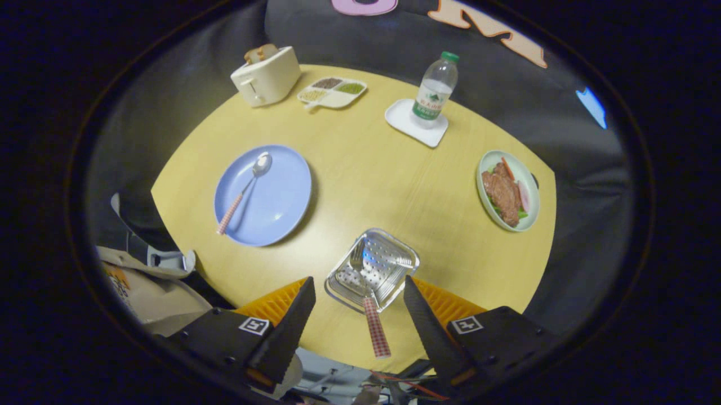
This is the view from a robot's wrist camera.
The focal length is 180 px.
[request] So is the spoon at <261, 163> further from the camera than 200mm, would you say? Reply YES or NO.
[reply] YES
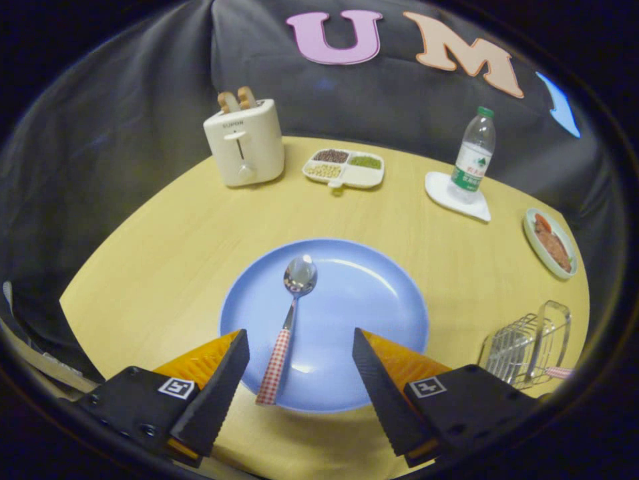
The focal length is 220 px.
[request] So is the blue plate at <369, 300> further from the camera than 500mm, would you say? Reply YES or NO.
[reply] NO
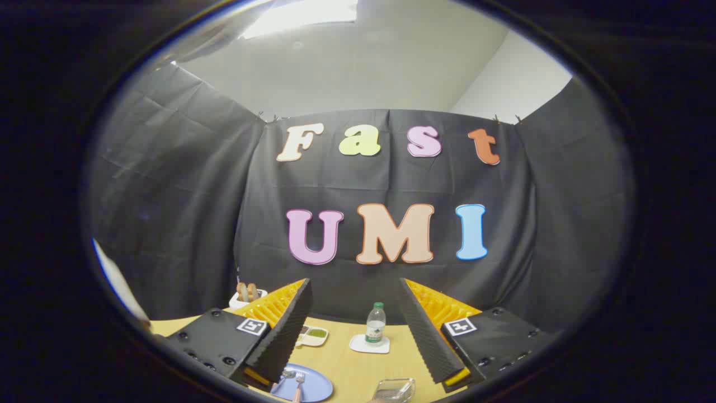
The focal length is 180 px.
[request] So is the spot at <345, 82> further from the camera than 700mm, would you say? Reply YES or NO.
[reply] YES
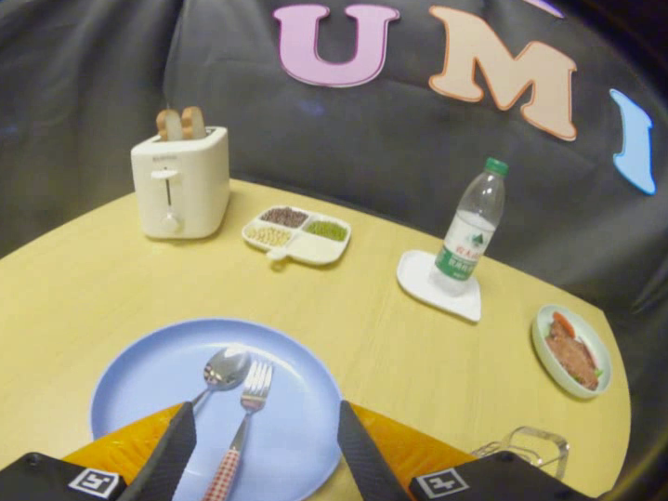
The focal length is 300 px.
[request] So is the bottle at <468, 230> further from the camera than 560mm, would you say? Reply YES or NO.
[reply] NO
